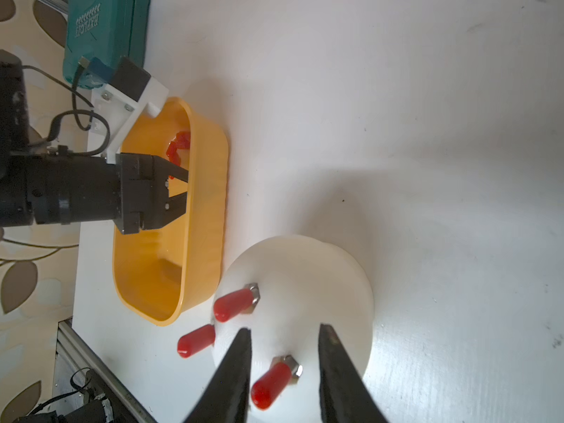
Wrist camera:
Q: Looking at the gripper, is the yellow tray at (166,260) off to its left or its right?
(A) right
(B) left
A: B
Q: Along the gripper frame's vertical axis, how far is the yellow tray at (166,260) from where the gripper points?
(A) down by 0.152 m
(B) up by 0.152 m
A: A
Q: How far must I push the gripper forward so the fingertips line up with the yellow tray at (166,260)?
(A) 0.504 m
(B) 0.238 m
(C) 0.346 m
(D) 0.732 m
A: B
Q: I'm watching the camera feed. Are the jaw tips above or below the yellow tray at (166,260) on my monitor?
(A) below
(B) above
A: A
